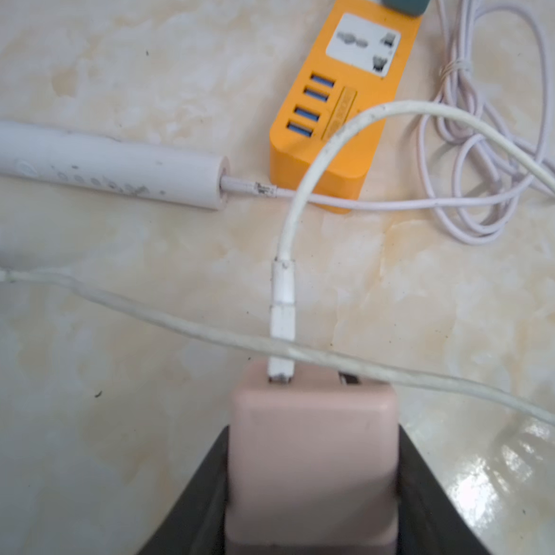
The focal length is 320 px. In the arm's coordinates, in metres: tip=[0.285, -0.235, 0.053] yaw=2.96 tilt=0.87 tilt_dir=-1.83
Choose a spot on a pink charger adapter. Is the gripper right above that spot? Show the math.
Pink charger adapter: pixel (311, 453)
Going straight down, the gripper lands at: (314, 443)
Gap right in the picture ~ -0.003 m
Gap up in the picture ~ 0.000 m
Picture right, in the arm's axes = (cos(yaw), sin(yaw)) = (cos(2.96), sin(2.96)) = (-0.984, 0.181)
Picture up, in the arm's axes = (-sin(yaw), cos(yaw)) = (-0.181, -0.984)
Move = gap right * picture right + gap up * picture up = -0.003 * (-0.984, 0.181) + 0.000 * (-0.181, -0.984) = (0.003, -0.001) m
Target = tip + move = (0.285, -0.235) + (0.003, -0.001) = (0.288, -0.236) m
Length of the move = sqrt(0.003**2 + (-0.001)**2) = 0.003 m
Lined up (within 0.02 m)? 0.003 < 0.02, so yes
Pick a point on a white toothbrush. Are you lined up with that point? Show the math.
White toothbrush: pixel (74, 161)
Going straight down, the gripper lands at: (314, 443)
Gap right in the picture ~ -0.103 m
Gap up in the picture ~ 0.102 m
Picture right, in the arm's axes = (cos(yaw), sin(yaw)) = (cos(2.96), sin(2.96)) = (-0.984, 0.181)
Picture up, in the arm's axes = (-sin(yaw), cos(yaw)) = (-0.181, -0.984)
Move = gap right * picture right + gap up * picture up = -0.103 * (-0.984, 0.181) + 0.102 * (-0.181, -0.984) = (0.083, -0.119) m
Target = tip + move = (0.285, -0.235) + (0.083, -0.119) = (0.368, -0.354) m
Length of the move = sqrt(0.083**2 + (-0.119)**2) = 0.145 m
Lined up (within 0.02 m)? 0.145 >= 0.02, so no
